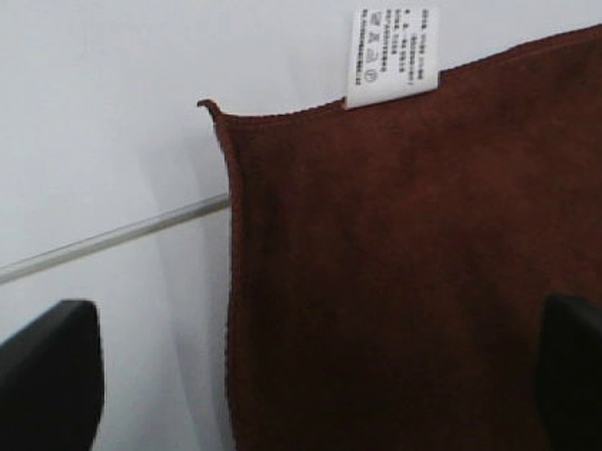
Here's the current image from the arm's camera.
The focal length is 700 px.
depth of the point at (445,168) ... 203 millimeters
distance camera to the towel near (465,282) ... 190 millimeters
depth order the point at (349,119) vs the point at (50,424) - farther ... the point at (349,119)
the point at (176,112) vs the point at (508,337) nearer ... the point at (508,337)
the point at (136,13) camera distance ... 233 millimeters
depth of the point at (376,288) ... 190 millimeters
